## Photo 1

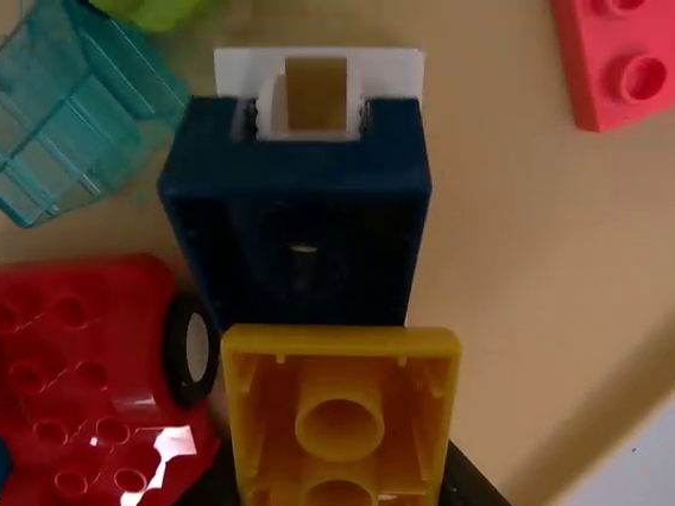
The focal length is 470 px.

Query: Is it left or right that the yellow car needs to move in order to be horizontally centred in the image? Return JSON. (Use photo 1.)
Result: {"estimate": "right"}
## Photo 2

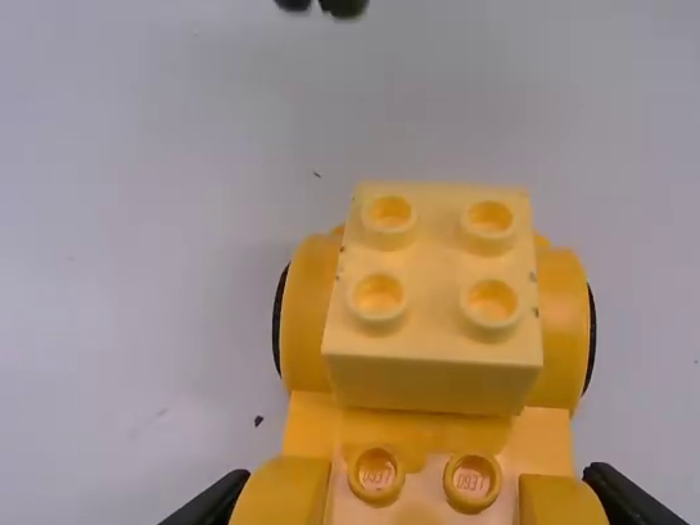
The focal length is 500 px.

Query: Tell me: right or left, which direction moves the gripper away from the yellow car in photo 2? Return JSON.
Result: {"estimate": "left"}
